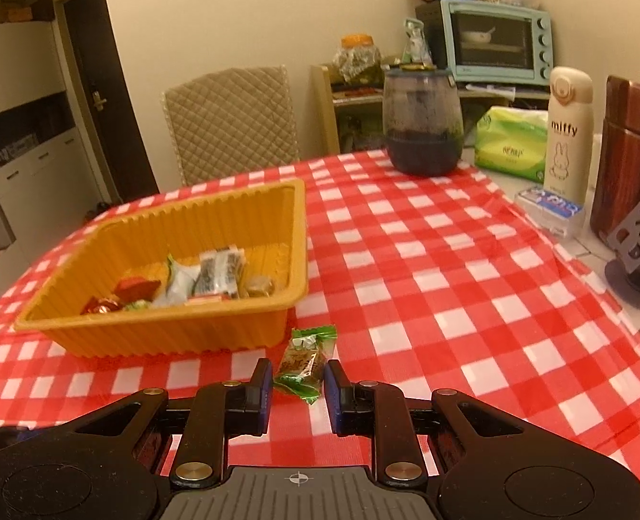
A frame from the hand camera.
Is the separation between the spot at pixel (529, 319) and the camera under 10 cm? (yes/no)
no
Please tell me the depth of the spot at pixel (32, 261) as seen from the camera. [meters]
1.85
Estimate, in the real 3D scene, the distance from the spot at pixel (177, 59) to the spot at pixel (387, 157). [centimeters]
106
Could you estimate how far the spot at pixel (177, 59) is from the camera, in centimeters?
117
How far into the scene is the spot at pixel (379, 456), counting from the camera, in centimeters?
6
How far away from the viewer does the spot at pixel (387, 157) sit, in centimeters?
62
